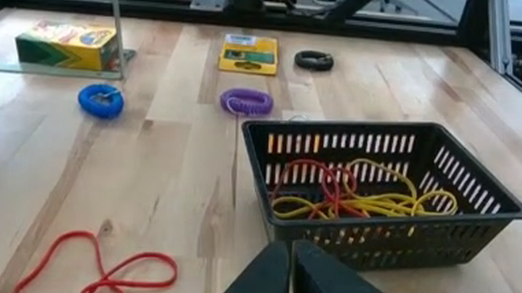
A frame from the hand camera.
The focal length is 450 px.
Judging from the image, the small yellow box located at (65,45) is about 11.1 cm long.
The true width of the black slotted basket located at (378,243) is 15.7 cm.
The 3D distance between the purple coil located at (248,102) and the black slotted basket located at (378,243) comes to 24.9 cm.
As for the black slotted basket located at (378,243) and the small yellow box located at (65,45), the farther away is the small yellow box.
